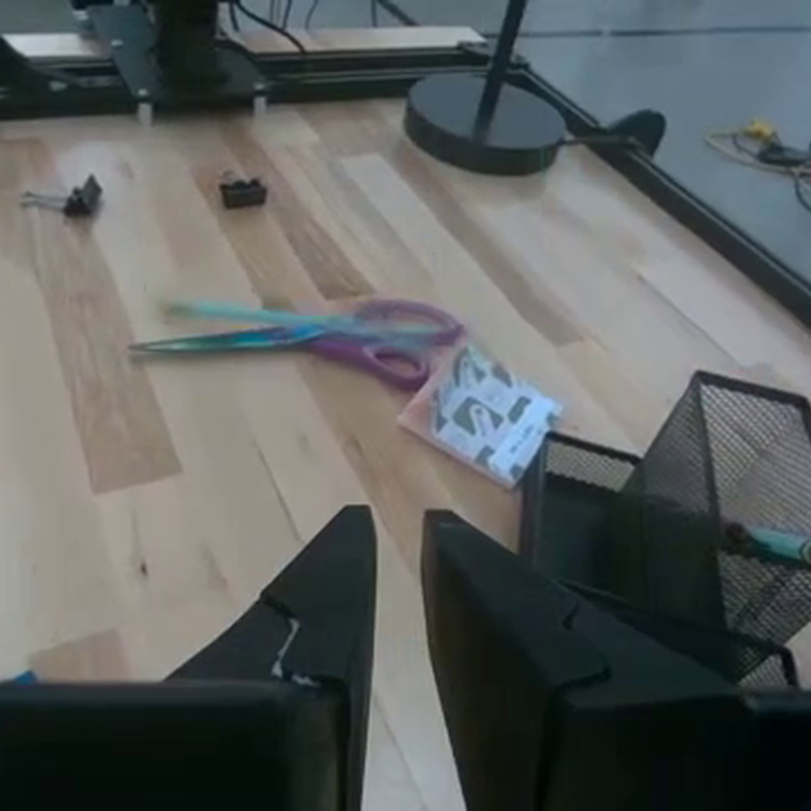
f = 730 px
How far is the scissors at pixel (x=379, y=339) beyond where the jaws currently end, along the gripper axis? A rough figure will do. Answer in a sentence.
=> The forward offset of the scissors at pixel (x=379, y=339) from the gripper's fingertips along the gripper's pointing direction is 14 in.
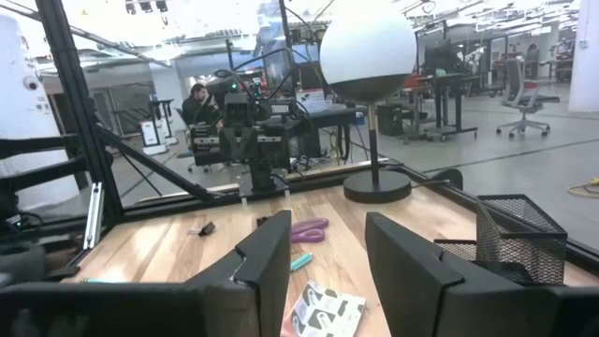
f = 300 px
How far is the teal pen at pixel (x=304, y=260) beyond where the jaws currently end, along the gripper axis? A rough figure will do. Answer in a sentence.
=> The forward offset of the teal pen at pixel (x=304, y=260) from the gripper's fingertips along the gripper's pointing direction is 11 in.
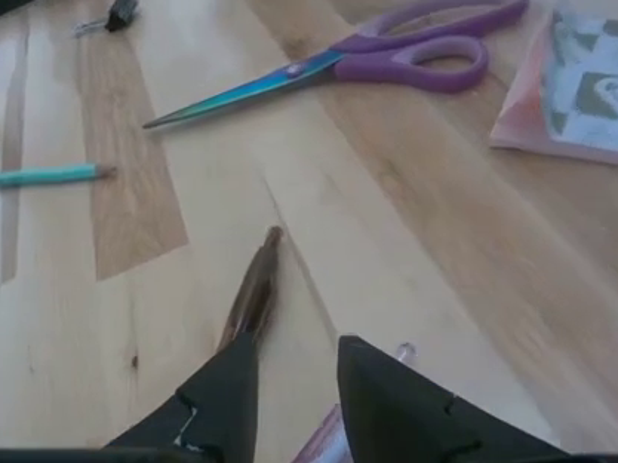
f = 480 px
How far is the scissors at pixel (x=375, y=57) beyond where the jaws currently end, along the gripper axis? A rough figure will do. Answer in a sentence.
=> The forward offset of the scissors at pixel (x=375, y=57) from the gripper's fingertips along the gripper's pointing direction is 7 in.
